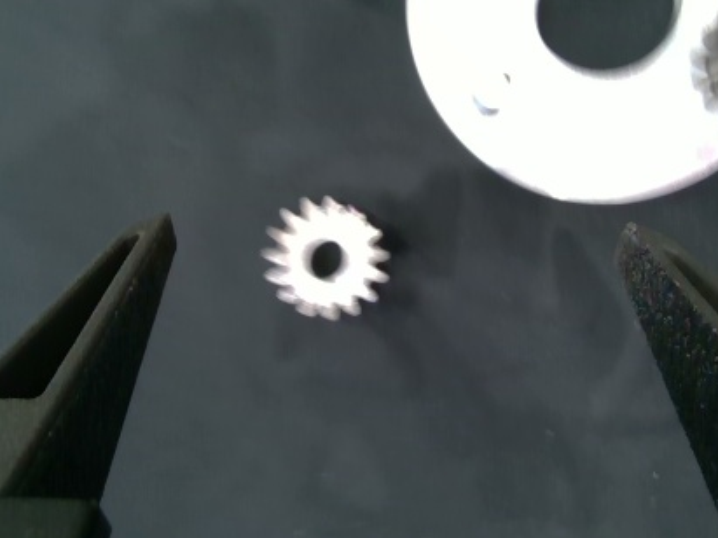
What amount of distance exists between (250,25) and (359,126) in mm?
57

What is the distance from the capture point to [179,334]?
0.768 feet

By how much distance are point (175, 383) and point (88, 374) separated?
0.164 metres

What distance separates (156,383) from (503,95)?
18.0 centimetres

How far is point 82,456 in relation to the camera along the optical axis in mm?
81

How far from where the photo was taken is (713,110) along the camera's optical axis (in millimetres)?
196

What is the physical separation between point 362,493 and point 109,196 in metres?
0.161

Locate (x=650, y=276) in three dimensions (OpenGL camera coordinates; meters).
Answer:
(0.057, -0.002, -0.111)

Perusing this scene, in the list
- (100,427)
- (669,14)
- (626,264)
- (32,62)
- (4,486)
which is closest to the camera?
(4,486)

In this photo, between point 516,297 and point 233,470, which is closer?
point 516,297

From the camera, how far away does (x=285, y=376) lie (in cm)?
23.3

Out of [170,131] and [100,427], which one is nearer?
[100,427]

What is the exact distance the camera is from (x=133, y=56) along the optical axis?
218mm

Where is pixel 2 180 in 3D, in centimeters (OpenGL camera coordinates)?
(-14.9, 3.7, -23.1)

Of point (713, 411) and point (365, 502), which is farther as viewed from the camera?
point (365, 502)

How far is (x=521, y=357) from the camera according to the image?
0.223 m

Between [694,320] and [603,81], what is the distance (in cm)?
13.1

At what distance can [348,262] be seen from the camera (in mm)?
201

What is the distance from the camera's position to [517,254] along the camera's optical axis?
21.7 cm

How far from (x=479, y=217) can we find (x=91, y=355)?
16.1cm

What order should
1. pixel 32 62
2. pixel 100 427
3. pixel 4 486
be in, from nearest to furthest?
pixel 4 486 < pixel 100 427 < pixel 32 62

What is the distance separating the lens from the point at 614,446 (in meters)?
0.226

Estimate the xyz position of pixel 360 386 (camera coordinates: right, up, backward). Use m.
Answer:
(0.001, -0.048, -0.230)
